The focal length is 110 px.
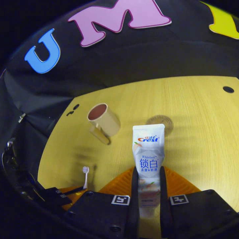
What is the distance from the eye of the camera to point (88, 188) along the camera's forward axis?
10.67 inches

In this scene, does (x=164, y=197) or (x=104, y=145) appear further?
(x=104, y=145)

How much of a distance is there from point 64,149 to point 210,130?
0.595m

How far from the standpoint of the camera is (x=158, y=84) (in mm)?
487

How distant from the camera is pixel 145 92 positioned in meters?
0.482

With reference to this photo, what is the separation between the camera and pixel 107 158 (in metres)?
0.323

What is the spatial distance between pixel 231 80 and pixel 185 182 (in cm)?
61.2

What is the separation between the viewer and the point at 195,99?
321 millimetres

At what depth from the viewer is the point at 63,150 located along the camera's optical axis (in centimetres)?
45.4

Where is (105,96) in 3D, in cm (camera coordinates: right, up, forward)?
(-8.8, 15.5, 61.8)

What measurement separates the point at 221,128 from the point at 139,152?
0.914ft

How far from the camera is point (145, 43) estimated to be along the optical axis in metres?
0.320

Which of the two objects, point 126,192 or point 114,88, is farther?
point 114,88

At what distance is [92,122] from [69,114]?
0.428 meters

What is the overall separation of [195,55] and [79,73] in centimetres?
59.3

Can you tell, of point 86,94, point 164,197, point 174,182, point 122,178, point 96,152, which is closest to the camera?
point 164,197

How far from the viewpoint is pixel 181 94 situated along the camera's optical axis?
1.216ft

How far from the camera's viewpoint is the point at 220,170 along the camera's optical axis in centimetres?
13.7

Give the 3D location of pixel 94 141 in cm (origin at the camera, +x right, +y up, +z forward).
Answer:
(-10.1, -9.4, 40.1)

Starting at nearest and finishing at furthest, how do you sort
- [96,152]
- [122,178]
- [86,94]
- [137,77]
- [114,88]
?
[122,178]
[96,152]
[137,77]
[114,88]
[86,94]

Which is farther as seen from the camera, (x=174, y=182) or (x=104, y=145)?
(x=104, y=145)

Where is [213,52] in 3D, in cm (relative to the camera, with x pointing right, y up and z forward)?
(36.8, 35.1, 22.9)

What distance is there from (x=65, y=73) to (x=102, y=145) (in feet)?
1.713
